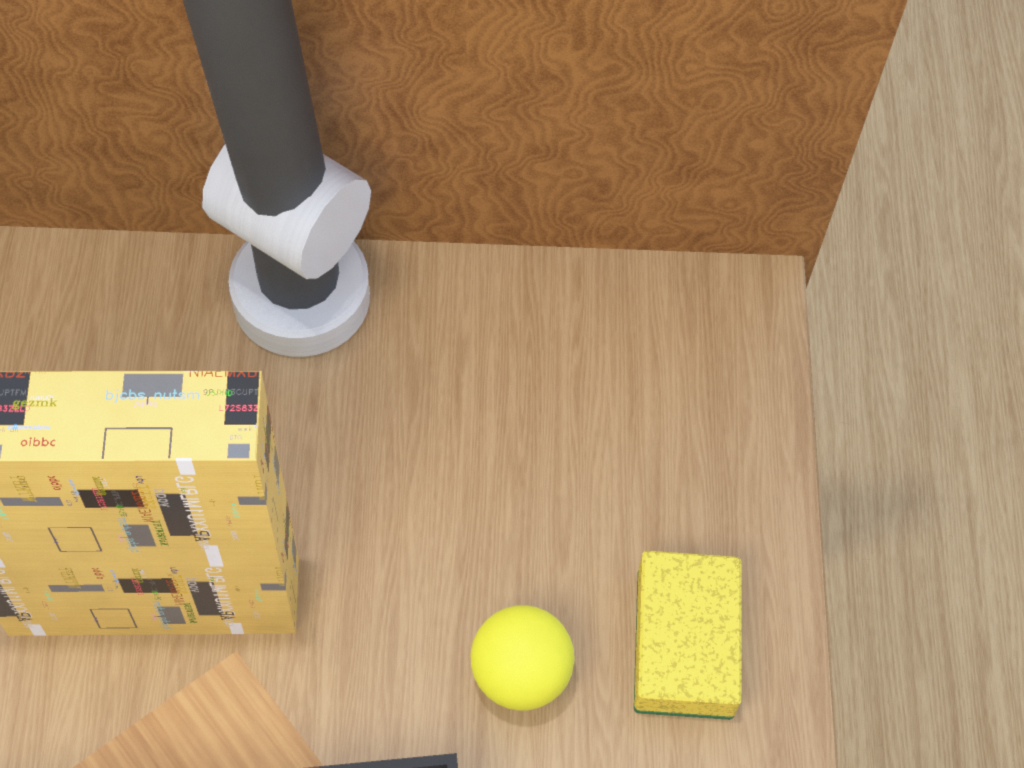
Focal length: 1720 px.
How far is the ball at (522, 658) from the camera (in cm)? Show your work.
True size: about 6.5 cm
Opposite edges: (522, 605), (522, 709)
Size in the image = 709 - 605 = 104 px
Depth = focal length * true size / size in the image = 1720 * 6.5 / 104 = 107.5 cm
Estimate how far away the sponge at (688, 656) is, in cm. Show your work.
True size: about 10.6 cm
Opposite edges: (687, 716), (691, 554)
Size in the image = sqrt((691 - 687)^2 + (716 - 554)^2) = 162 px
Depth = focal length * true size / size in the image = 1720 * 10.6 / 162 = 112.5 cm
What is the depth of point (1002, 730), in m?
1.93
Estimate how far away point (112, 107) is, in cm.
115.6
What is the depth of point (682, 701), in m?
1.10
